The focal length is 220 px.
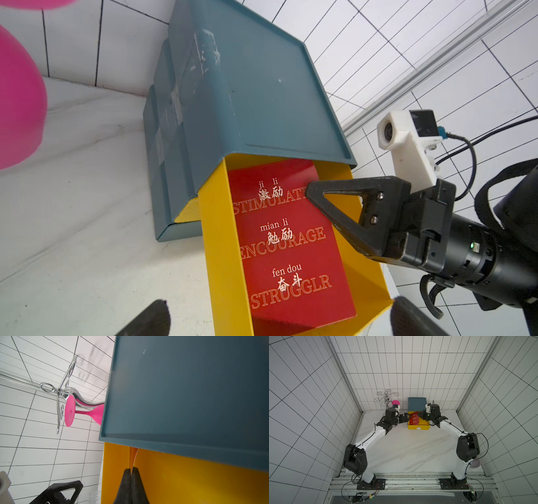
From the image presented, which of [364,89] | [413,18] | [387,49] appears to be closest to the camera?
[413,18]

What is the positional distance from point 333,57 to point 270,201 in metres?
0.395

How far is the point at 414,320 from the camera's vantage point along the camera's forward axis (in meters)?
0.075

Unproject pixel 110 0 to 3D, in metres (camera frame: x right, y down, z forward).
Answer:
(-0.192, -0.190, 0.284)

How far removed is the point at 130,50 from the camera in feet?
1.110

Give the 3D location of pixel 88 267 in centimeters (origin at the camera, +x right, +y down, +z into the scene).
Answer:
(-20.7, 10.8, 25.2)

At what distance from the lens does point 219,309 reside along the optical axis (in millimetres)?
165

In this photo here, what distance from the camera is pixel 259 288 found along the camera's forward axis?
183mm

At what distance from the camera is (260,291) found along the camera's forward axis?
0.183 metres

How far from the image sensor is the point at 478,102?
51.7cm

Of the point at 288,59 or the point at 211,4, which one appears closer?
the point at 211,4

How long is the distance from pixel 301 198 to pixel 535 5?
66.4 cm

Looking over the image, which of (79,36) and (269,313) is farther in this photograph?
(79,36)

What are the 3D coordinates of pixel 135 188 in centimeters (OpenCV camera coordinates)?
(-19.2, 2.9, 32.2)

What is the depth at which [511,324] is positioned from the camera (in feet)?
1.488

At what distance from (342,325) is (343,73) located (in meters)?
0.493

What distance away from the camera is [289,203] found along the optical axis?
0.680ft

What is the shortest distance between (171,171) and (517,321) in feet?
2.417

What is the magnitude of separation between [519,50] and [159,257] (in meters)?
0.781

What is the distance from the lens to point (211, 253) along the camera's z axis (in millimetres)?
178

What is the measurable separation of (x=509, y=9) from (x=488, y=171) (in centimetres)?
32.1

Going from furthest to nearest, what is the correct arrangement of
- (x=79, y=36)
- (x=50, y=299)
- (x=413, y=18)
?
(x=413, y=18) → (x=79, y=36) → (x=50, y=299)

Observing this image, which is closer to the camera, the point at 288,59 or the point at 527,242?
the point at 527,242
